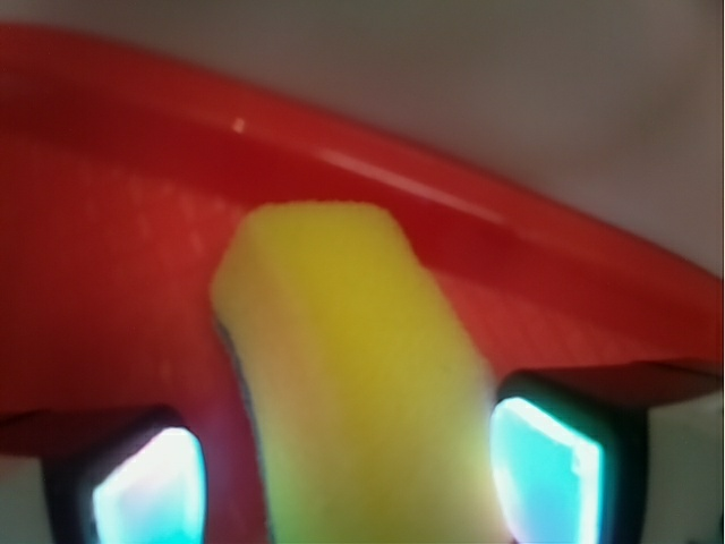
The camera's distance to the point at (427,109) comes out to 10.9 cm.
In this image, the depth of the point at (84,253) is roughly 7.8 cm.
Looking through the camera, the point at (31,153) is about 8.0 cm away.
